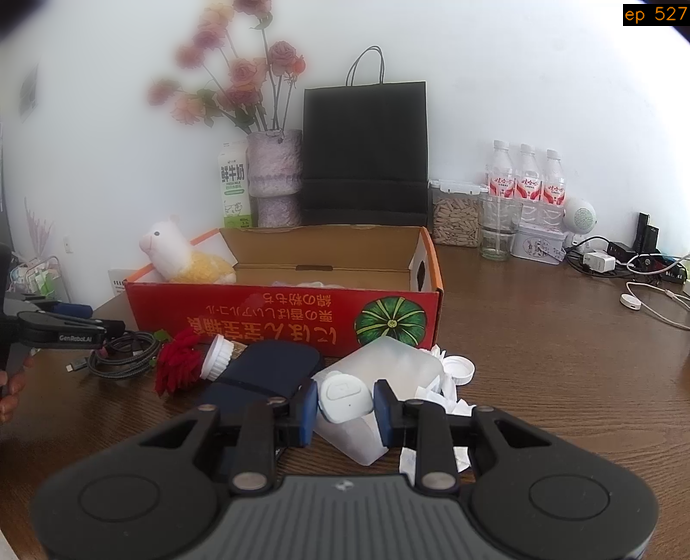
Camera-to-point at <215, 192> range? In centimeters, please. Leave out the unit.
81.2

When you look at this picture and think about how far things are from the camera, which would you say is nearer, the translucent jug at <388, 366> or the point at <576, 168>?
translucent jug at <388, 366>

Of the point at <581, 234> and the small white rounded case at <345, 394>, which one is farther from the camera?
point at <581, 234>

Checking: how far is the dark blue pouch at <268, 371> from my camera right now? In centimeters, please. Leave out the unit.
23.0

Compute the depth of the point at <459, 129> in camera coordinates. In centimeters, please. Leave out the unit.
58.3

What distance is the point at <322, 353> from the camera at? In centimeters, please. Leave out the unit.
28.9

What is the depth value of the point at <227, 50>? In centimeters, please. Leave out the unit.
60.0

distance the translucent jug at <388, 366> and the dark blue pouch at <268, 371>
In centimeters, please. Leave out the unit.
8.9

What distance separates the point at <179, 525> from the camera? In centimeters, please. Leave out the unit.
3.9

